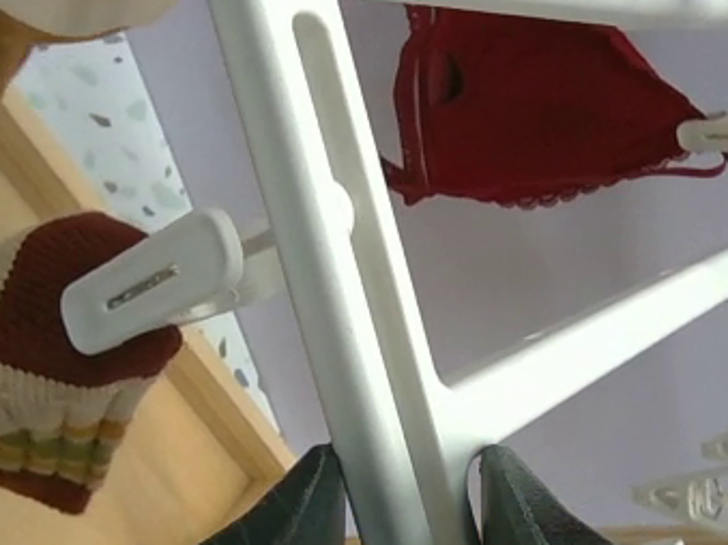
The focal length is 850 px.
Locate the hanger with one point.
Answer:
(364, 264)

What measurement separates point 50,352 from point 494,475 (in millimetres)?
101

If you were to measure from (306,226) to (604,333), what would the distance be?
0.080 meters

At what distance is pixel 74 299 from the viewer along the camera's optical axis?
0.168 m

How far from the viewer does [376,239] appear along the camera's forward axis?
13.6 centimetres

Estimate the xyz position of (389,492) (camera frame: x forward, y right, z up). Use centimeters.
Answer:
(12.8, 0.4, -3.4)

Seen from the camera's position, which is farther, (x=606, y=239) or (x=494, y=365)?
(x=606, y=239)

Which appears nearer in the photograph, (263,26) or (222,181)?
(263,26)

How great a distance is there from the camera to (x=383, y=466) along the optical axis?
0.421ft

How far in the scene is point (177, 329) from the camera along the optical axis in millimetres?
184

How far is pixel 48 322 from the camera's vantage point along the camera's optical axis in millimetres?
174

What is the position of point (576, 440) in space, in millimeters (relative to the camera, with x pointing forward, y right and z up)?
(573, 148, -117)

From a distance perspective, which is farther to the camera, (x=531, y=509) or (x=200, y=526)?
(x=200, y=526)

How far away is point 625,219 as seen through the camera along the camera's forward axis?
1.739 ft

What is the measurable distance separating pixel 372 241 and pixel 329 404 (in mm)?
27

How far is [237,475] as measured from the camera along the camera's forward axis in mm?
683

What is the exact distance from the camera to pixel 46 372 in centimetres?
17.8

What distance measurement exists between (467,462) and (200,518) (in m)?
0.553
